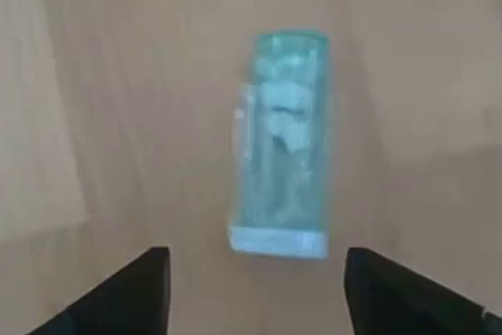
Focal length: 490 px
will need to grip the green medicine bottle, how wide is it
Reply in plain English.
The estimated width of the green medicine bottle is 0.028 m.
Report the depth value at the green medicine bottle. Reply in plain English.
The distance from the camera to the green medicine bottle is 0.143 m.
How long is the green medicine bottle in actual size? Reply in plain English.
Based on the photo, the length of the green medicine bottle is estimated at 0.069 m.
